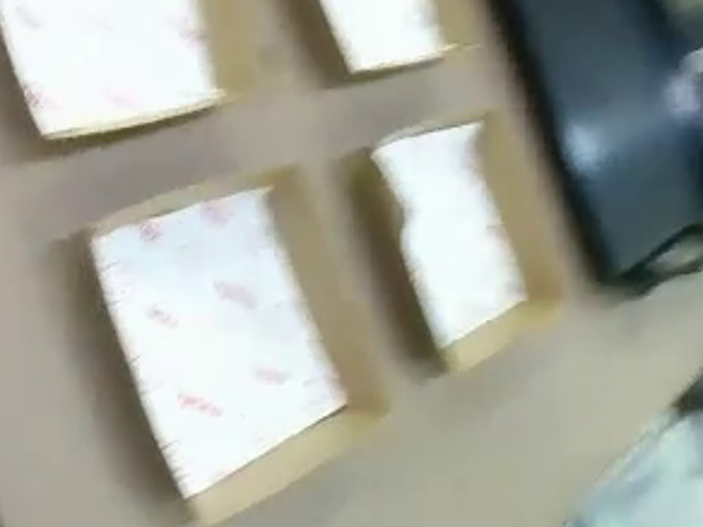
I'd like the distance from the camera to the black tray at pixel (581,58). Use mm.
Roughly 708 millimeters.
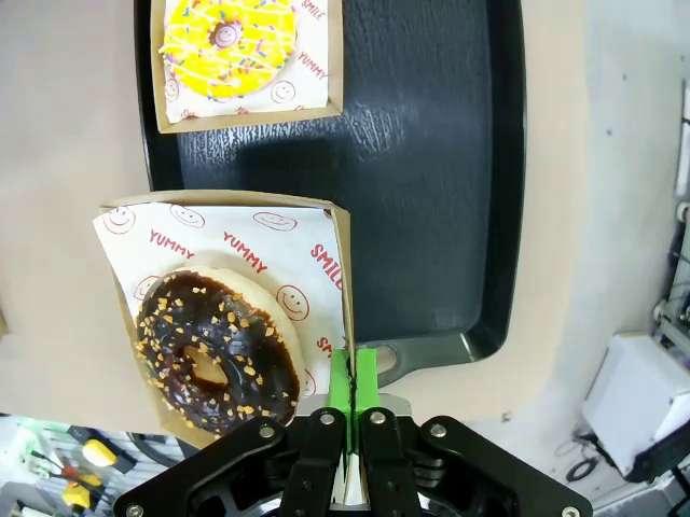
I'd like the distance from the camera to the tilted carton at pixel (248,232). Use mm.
Roughly 142 millimeters.
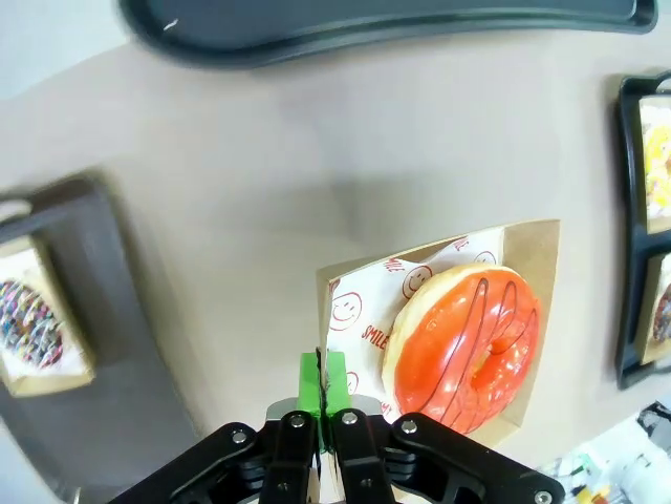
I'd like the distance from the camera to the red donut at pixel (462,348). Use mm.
Roughly 156 millimeters.
